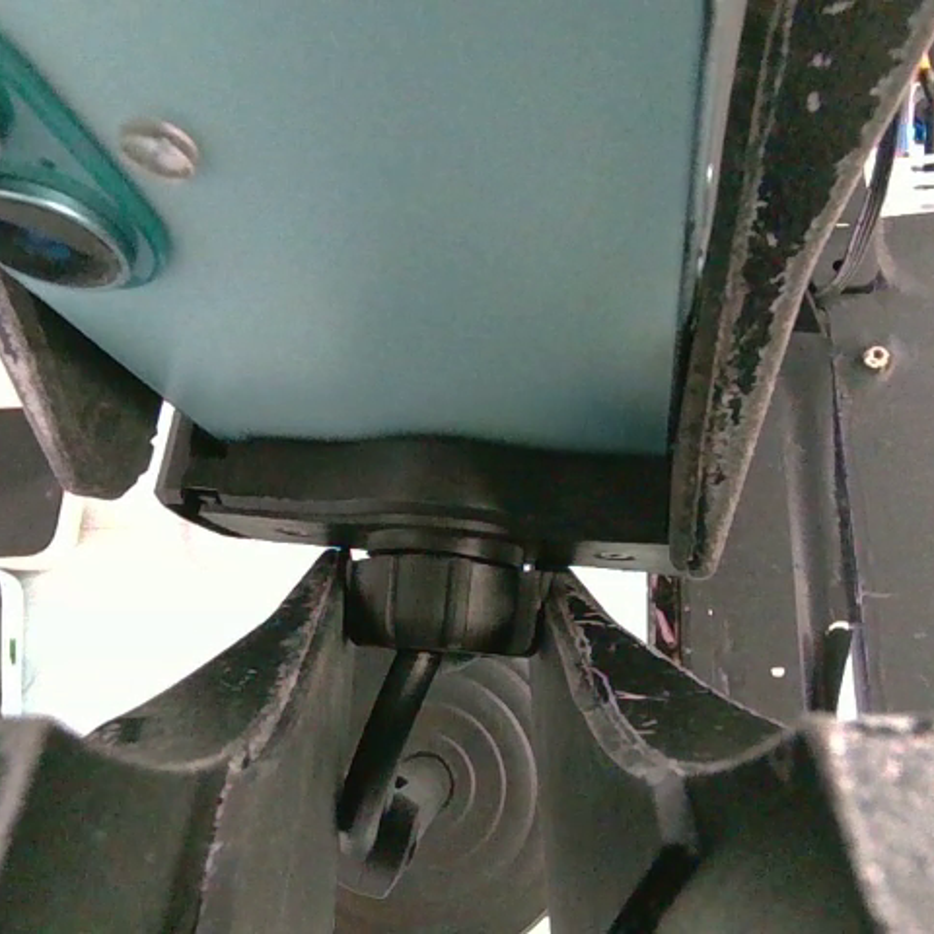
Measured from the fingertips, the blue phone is 8 cm away.
